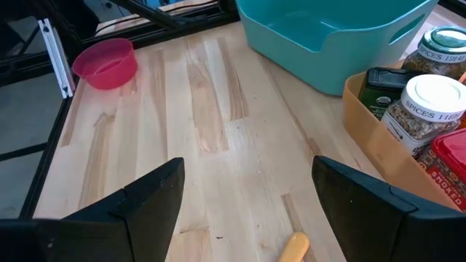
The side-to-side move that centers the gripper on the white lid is 15.5 centimeters to the right.
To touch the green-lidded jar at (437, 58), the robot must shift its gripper 18.9 centimeters to the right, 4.0 centimeters up and 14.2 centimeters forward.
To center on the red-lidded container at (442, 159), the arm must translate right.
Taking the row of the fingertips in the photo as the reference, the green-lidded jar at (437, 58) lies above it.
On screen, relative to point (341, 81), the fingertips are lower.
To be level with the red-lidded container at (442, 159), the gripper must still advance 7.4 centimeters.
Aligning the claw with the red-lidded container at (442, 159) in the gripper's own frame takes 16.1 centimeters to the right and 3.4 centimeters down.
